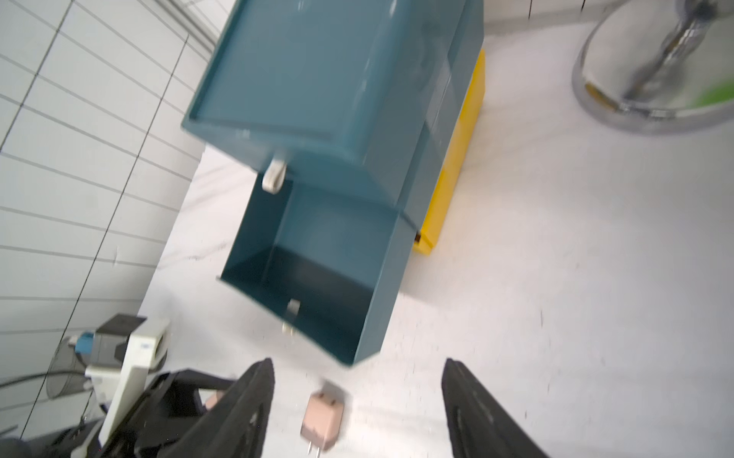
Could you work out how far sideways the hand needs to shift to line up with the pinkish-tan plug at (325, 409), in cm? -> For the pinkish-tan plug at (325, 409): 4.2 cm to the left.
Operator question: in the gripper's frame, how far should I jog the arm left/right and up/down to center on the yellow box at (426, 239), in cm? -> The alignment correction needed for the yellow box at (426, 239) in the tool frame is 7.2 cm to the right and 4.6 cm down.
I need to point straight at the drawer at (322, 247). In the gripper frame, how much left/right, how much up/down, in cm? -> In gripper coordinates, pointing the fingers straight at the drawer at (322, 247) calls for a shift of 4.3 cm to the left and 6.0 cm down.
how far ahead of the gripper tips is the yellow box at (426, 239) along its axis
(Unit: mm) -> 183 mm from the fingertips.
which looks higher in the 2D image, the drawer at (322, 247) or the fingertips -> In the 2D image, the drawer at (322, 247) appears higher than the fingertips.
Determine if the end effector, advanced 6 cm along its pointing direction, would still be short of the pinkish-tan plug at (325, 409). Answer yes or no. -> yes
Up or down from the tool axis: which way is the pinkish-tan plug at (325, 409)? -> To aim directly at the pinkish-tan plug at (325, 409), the end effector must shift, in its own frame, down.
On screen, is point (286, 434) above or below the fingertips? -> Point (286, 434) appears below the fingertips in the 2D image.
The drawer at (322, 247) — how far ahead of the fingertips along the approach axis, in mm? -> The drawer at (322, 247): 190 mm.
